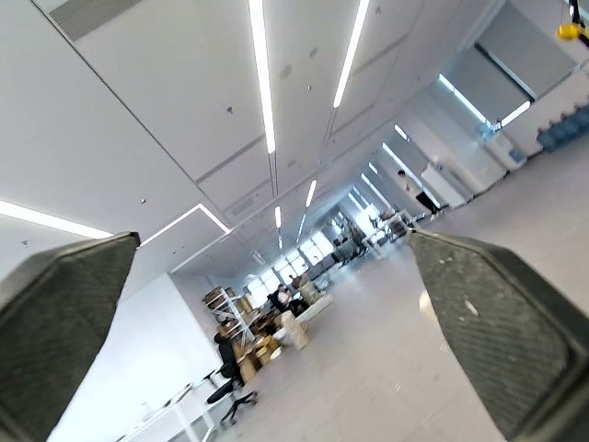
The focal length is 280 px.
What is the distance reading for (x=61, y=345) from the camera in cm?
6.0

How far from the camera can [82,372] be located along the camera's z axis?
0.220ft

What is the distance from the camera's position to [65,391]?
0.061 meters

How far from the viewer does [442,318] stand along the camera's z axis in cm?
7.7

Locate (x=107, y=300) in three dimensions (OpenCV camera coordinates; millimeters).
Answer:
(-52, 18, 77)

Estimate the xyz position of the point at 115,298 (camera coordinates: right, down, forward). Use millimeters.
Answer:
(-51, 19, 80)

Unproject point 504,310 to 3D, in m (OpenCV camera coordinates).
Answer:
(0.043, 0.016, 0.057)

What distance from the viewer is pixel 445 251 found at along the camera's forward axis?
0.073 metres

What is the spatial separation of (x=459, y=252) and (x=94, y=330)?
94mm

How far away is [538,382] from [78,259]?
9.9 centimetres

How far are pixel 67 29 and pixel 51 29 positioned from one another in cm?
7.0

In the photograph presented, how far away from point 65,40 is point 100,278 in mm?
1923

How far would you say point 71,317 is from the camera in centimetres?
6.4

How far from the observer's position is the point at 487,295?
0.061m

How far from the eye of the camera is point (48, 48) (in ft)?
4.358

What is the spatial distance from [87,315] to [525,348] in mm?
97

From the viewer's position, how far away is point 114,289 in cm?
8.1

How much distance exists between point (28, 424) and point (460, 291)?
0.095 meters
